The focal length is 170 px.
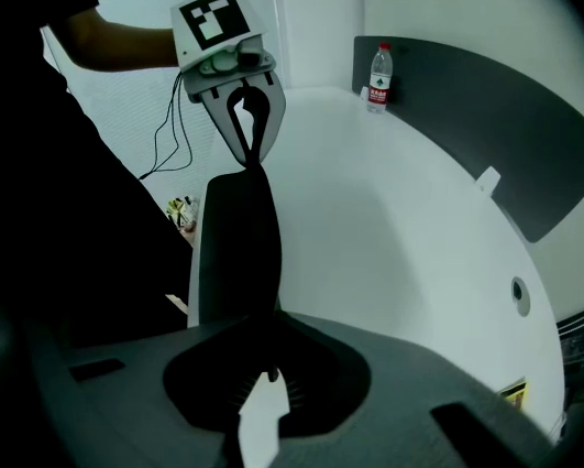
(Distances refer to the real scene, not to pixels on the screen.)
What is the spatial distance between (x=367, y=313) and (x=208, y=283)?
0.595 ft

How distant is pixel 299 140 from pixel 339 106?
31.7 centimetres

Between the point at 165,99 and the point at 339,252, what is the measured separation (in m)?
1.058

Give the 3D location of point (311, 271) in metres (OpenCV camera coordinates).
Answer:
(0.023, 0.043, 0.188)

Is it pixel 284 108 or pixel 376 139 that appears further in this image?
pixel 376 139

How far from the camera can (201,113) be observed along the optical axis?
2.249ft

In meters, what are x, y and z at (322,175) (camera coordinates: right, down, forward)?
(0.055, -0.102, 0.281)

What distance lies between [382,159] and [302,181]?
0.183 meters

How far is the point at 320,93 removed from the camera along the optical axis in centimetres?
62.4

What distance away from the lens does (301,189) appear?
26.2 cm

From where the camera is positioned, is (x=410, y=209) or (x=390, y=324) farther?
(x=410, y=209)

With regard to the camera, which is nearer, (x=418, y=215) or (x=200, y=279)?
(x=200, y=279)

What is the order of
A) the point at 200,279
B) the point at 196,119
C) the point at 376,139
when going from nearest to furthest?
the point at 200,279 < the point at 376,139 < the point at 196,119

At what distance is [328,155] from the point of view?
316 mm

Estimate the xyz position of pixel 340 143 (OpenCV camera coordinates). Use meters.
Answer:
(0.113, -0.201, 0.343)

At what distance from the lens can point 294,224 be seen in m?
0.225

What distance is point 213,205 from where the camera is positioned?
0.239 meters

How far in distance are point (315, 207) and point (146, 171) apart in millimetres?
1210

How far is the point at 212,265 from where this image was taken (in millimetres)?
186

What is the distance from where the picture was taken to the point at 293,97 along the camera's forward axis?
591 millimetres

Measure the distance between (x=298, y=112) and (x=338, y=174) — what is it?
34.8 centimetres

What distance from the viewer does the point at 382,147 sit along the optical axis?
1.097 feet

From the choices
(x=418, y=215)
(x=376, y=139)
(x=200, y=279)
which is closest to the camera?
(x=200, y=279)
